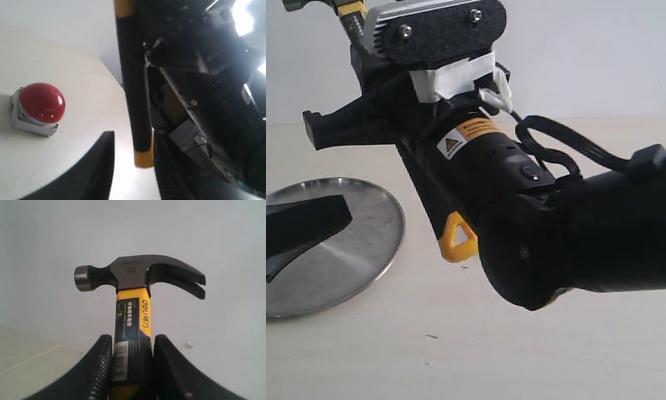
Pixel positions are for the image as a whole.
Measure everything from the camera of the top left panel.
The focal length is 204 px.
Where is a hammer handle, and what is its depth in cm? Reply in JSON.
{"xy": [132, 83], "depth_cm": 10.6}
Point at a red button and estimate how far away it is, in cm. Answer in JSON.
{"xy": [41, 102], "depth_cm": 37.7}
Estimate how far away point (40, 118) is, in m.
0.376
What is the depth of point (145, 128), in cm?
12.3
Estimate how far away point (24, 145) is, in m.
0.360
